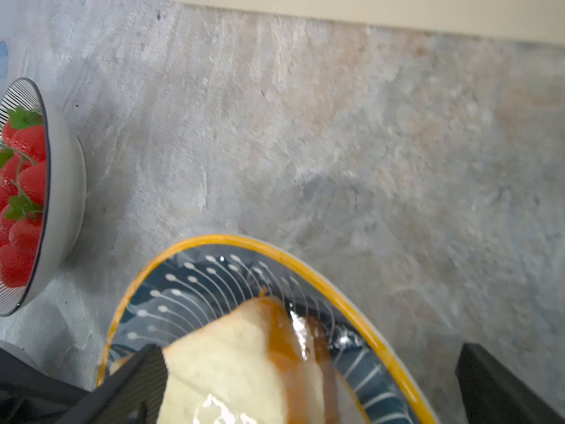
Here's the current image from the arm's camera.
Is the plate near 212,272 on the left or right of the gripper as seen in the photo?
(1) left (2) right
(1) left
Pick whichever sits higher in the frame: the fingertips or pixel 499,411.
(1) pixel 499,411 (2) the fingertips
(2) the fingertips
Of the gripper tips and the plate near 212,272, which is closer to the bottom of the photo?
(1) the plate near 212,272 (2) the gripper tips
(2) the gripper tips
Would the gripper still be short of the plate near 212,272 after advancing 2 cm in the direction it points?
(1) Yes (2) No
(1) Yes
